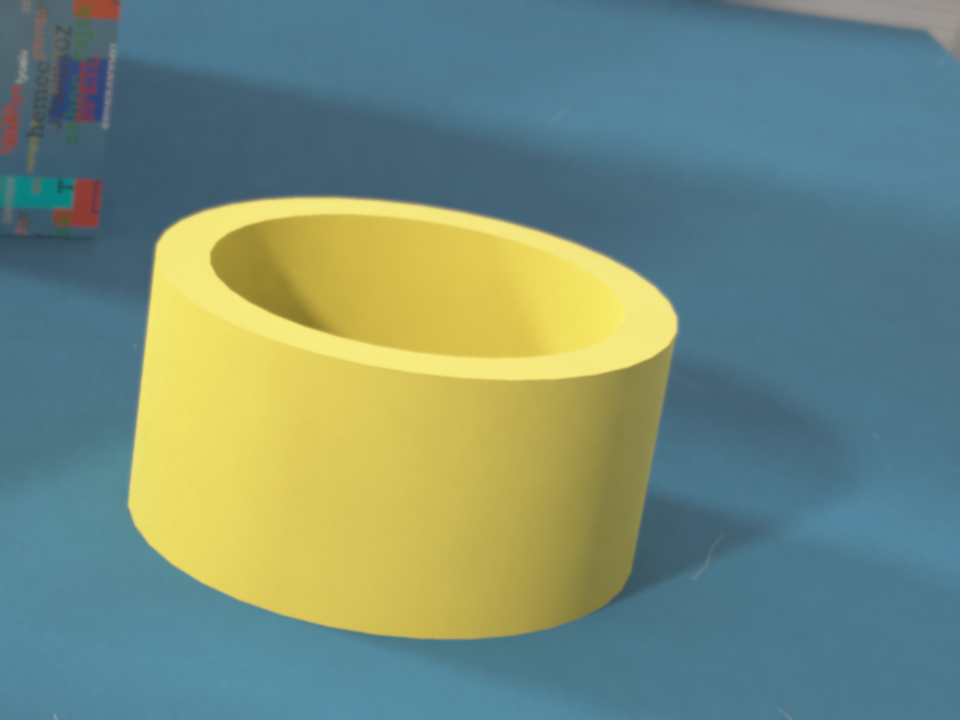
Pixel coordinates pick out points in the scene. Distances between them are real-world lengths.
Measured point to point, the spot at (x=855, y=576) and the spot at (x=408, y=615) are 0.10m apart.
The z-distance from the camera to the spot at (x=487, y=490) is 0.41m.
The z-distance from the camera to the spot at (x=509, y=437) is 0.41m.
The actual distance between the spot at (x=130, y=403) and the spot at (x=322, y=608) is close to 0.10m.
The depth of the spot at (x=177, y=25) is 0.81m.
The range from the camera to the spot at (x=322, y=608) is 0.42m.
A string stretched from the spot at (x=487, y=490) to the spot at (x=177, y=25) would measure 0.43m.
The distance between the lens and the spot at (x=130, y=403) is 0.50m.
